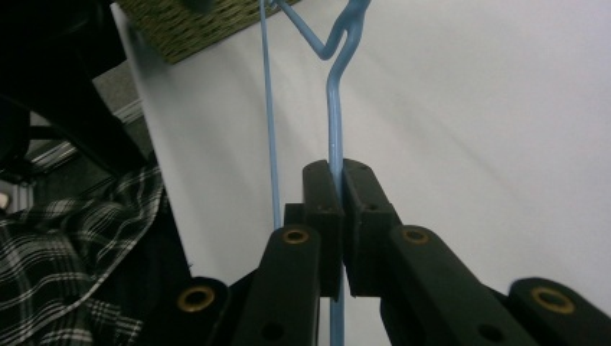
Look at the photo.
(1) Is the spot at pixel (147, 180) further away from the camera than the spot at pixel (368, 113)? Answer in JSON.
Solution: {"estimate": true}
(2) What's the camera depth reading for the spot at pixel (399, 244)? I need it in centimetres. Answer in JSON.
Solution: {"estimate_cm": 7.0}
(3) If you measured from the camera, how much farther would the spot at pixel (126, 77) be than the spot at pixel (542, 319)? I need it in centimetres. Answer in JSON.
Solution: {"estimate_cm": 121.3}
